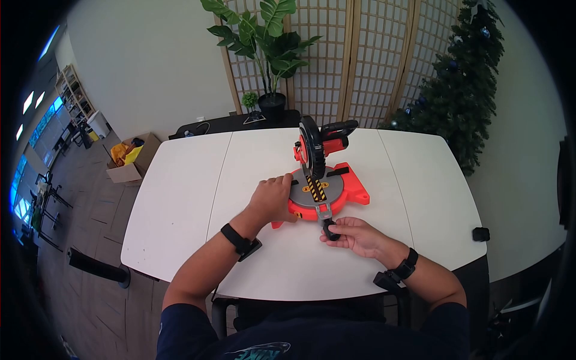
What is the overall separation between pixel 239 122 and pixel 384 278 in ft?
3.85

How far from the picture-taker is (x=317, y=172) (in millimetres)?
365

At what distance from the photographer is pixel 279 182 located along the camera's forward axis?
428 mm

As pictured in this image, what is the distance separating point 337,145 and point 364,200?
0.528 feet

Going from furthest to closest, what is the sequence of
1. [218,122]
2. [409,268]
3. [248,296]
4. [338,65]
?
[218,122] → [338,65] → [248,296] → [409,268]

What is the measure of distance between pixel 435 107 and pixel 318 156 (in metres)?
0.84

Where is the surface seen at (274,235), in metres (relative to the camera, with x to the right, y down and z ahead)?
(-0.046, 0.140, 0.475)

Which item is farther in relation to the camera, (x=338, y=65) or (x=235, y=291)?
(x=338, y=65)

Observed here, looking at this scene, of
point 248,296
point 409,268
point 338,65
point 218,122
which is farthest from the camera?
point 218,122

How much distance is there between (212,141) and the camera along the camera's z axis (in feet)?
2.27

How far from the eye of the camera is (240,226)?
343 millimetres

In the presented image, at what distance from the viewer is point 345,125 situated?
0.33 m

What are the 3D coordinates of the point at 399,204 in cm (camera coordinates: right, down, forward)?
(33.5, 6.7, 50.3)

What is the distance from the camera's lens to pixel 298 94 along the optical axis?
1.18m

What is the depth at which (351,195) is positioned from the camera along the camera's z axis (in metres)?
0.45

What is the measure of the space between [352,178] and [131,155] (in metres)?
1.86

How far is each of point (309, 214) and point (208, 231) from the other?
298 millimetres

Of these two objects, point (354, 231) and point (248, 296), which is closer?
point (354, 231)

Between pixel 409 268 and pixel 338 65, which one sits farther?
pixel 338 65

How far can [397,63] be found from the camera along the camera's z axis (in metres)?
0.92

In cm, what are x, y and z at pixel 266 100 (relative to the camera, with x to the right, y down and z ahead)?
(-16.6, -53.2, 110.1)

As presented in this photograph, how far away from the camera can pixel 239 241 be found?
336mm

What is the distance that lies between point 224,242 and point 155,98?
1736mm
